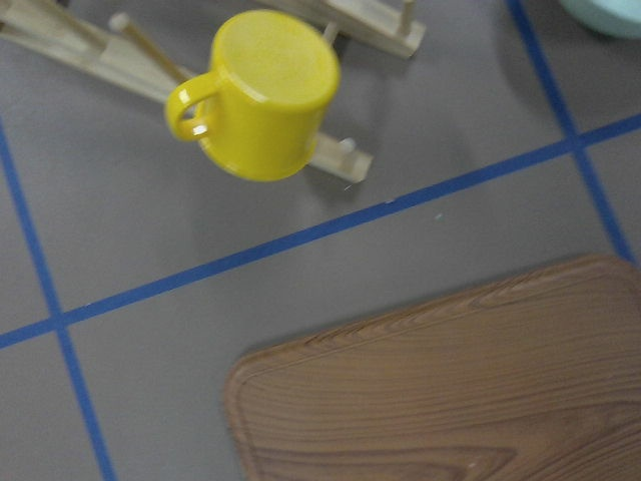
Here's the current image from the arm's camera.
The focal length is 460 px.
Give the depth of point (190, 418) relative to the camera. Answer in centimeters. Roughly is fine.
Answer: That's 33cm.
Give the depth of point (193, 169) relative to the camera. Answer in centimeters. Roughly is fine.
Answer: That's 34cm.
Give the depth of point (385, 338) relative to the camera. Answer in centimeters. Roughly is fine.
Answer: That's 31cm.
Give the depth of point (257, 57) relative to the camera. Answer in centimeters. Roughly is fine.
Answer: That's 23cm.
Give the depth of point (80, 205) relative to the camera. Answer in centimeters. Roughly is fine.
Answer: That's 35cm.
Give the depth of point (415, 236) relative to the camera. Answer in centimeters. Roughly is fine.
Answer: That's 33cm.
